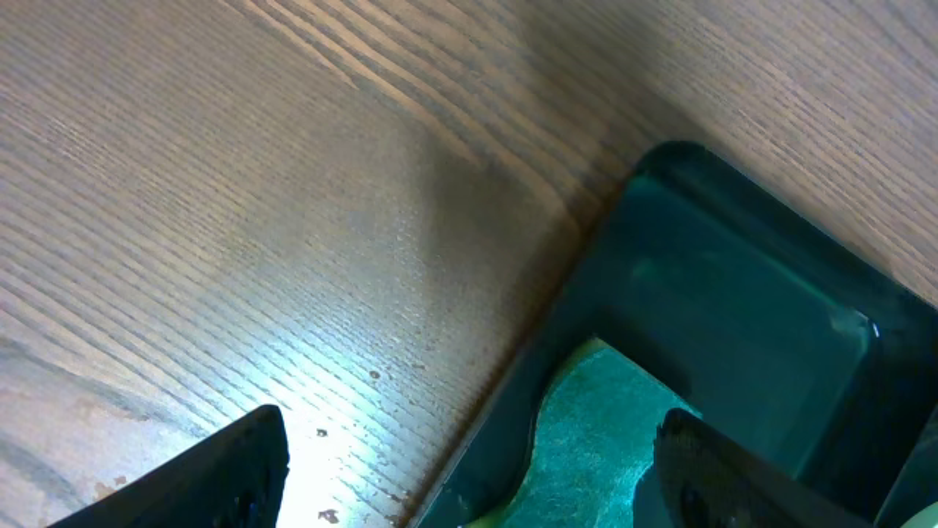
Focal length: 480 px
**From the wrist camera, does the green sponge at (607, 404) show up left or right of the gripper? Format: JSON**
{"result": "right"}

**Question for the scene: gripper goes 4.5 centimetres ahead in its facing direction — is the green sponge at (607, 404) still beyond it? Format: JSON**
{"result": true}

